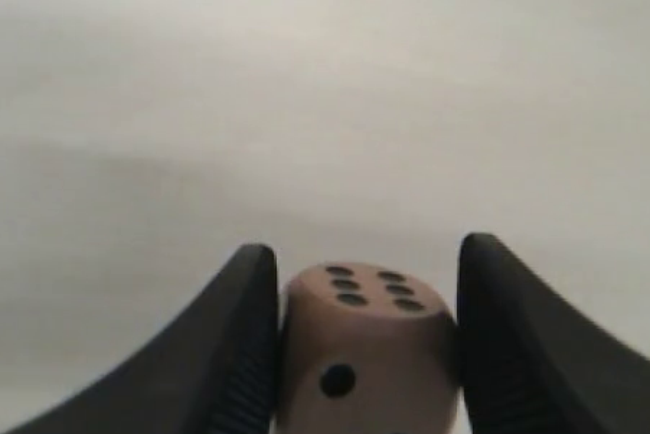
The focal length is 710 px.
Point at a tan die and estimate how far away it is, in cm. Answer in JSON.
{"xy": [366, 372], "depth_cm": 10.3}
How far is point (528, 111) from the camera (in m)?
0.245
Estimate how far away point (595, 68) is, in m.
0.253
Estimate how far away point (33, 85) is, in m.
0.189
